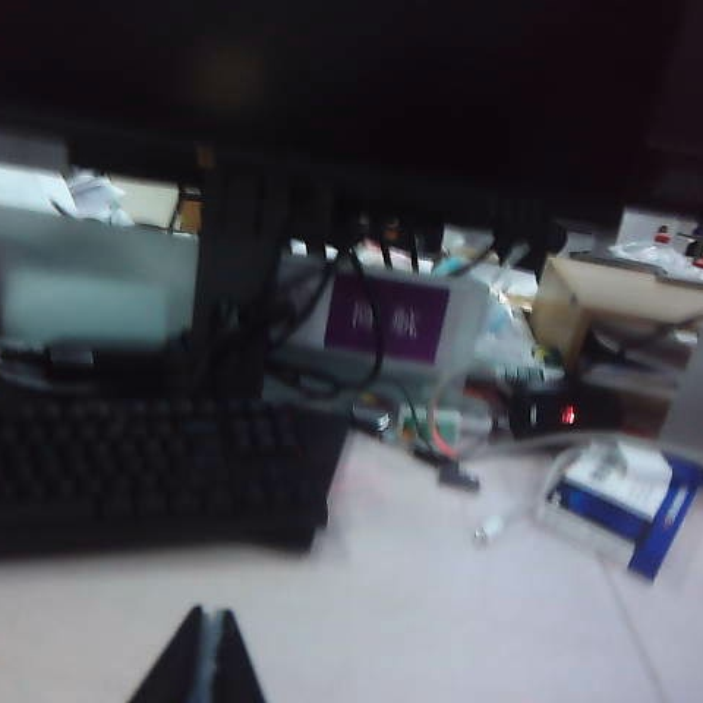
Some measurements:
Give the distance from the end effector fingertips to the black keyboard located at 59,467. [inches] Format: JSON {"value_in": 16.8}
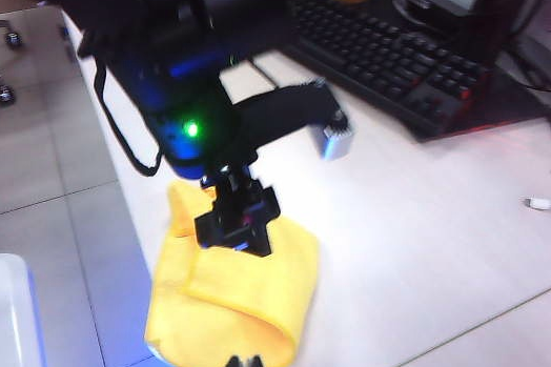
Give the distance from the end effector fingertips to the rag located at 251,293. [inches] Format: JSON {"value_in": 13.5}
